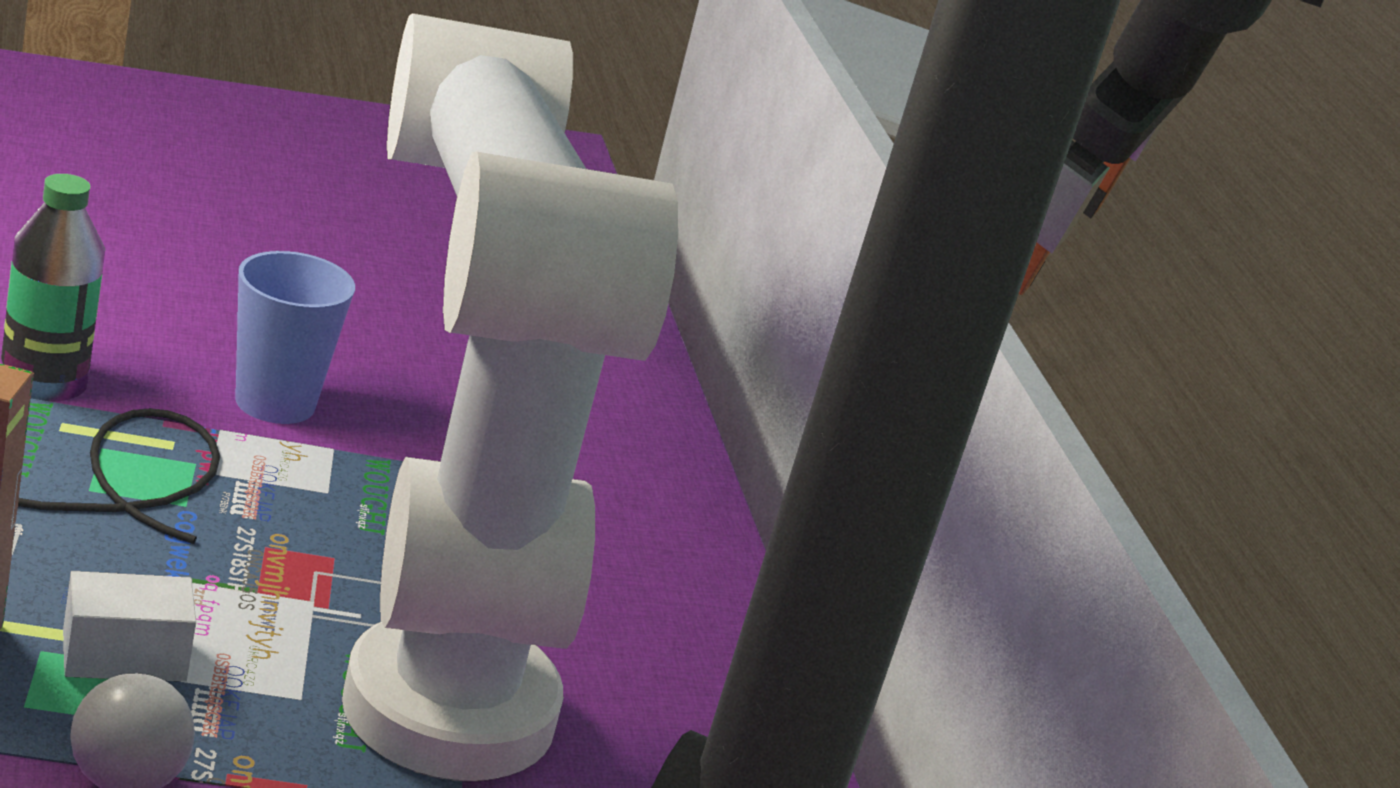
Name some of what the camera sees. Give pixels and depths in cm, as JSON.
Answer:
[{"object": "block", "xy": [128, 626], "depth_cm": 136.3}, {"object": "cup", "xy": [287, 332], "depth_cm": 163.4}]

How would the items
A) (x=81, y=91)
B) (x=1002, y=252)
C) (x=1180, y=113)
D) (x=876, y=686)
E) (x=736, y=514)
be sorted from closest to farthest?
(x=1002, y=252) < (x=876, y=686) < (x=736, y=514) < (x=81, y=91) < (x=1180, y=113)

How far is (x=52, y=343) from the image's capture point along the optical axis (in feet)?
5.28

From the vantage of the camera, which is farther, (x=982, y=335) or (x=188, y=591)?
(x=188, y=591)

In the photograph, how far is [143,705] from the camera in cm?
126.5

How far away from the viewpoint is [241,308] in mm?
1646

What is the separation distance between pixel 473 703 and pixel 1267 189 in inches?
141.01

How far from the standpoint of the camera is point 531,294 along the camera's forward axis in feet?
4.01

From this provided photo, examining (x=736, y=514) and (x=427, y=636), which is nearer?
(x=427, y=636)

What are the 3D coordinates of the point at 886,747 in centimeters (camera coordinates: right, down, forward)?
(12.8, 24.3, 160.7)

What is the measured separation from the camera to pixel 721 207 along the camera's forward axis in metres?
2.12

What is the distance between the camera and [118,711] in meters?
1.26

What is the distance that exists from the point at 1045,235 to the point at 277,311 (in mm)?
578

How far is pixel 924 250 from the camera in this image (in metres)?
0.95

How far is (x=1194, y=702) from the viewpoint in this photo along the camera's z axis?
1214 millimetres

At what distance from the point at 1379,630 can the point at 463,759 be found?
213.5 cm

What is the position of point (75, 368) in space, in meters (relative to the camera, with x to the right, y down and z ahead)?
(-0.436, -0.018, 1.631)

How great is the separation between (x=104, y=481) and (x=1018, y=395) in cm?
60.4
